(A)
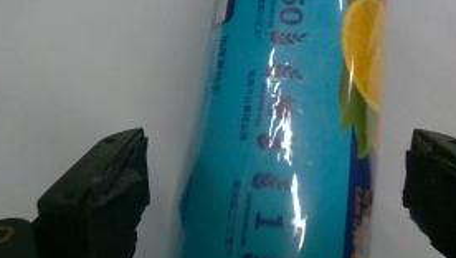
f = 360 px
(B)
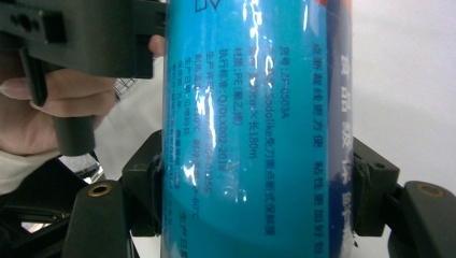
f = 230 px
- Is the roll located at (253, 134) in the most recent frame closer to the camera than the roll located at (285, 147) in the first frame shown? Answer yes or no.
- yes
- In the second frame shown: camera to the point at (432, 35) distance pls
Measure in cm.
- 17.1 cm
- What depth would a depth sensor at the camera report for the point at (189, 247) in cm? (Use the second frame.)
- 6.0 cm
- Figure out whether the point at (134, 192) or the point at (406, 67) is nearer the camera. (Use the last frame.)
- the point at (134, 192)
